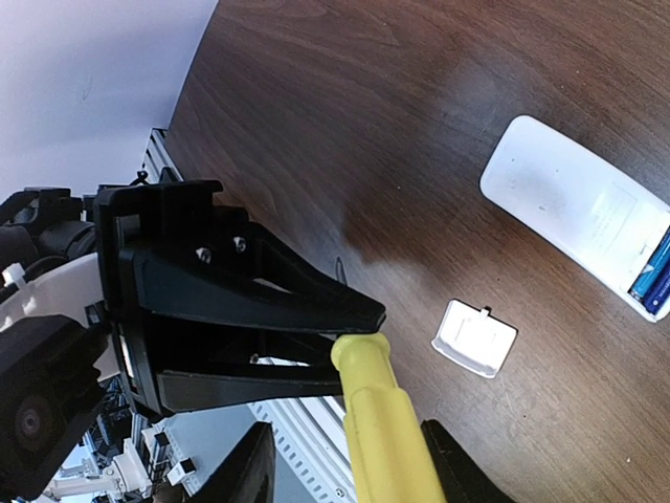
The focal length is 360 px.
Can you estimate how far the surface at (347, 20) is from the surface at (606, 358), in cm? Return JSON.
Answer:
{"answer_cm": 32.2}
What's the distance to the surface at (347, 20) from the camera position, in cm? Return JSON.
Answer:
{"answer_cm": 26.8}
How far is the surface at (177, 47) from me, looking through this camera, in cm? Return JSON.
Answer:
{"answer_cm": 45.9}
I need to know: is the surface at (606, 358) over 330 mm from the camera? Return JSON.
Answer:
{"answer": false}
